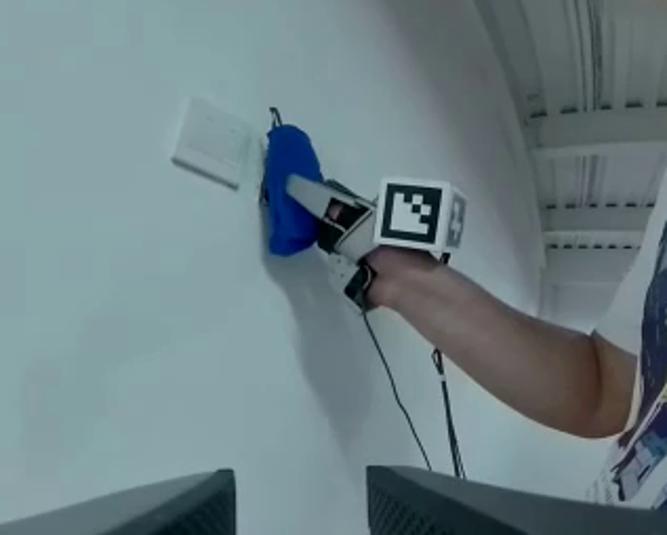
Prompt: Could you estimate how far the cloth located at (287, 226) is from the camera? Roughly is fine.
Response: Roughly 38 cm.

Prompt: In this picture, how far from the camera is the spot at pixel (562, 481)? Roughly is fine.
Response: Looks like 210 cm.

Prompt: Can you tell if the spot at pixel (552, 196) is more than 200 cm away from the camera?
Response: yep

